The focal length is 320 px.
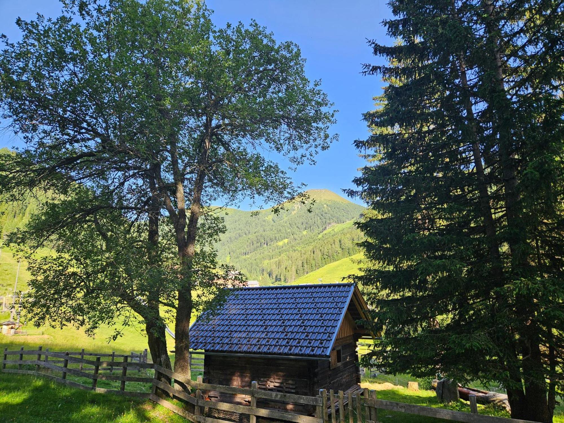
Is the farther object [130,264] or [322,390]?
[130,264]

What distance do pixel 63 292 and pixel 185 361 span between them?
18.7ft

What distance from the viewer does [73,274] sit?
12.9m

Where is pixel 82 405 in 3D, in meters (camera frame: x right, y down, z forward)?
(-7.03, 6.85, 11.27)

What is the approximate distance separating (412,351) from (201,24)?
14749mm

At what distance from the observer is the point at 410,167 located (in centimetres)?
1345

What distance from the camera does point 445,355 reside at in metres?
9.74

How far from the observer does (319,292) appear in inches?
608

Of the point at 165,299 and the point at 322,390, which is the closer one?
the point at 322,390

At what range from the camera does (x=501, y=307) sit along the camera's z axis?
31.2ft

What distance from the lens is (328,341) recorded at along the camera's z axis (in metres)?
12.3

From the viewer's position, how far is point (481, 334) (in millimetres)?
8781

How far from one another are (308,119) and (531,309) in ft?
34.4

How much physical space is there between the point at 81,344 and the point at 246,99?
32881 millimetres

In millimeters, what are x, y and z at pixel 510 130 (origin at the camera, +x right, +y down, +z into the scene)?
(6881, -2432, 9625)

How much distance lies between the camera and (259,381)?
1398 centimetres

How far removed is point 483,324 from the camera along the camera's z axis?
9477mm

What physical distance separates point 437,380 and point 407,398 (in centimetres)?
336

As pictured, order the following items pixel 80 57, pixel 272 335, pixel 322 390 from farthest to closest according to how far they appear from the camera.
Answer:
pixel 272 335
pixel 80 57
pixel 322 390

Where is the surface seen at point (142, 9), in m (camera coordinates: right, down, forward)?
(-5.66, -8.22, 13.01)

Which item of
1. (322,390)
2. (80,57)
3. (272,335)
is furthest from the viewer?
(272,335)

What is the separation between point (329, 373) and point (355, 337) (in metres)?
3.75

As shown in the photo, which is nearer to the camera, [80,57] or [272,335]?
[80,57]
